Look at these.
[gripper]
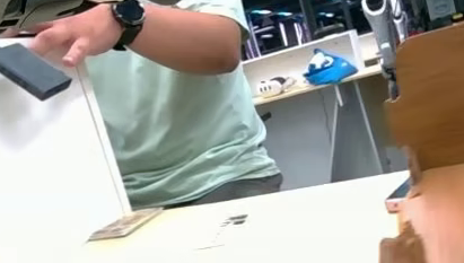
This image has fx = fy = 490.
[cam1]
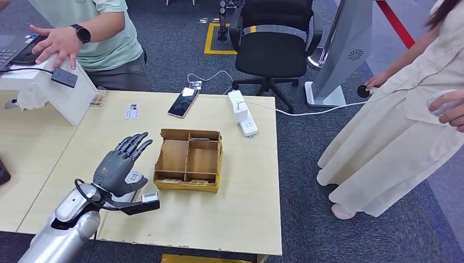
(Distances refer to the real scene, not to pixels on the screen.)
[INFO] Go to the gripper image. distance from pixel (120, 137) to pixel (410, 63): 0.811m
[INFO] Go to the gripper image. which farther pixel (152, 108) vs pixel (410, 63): pixel (152, 108)
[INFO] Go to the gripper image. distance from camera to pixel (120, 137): 0.972m
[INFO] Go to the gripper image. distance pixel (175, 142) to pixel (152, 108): 0.079m
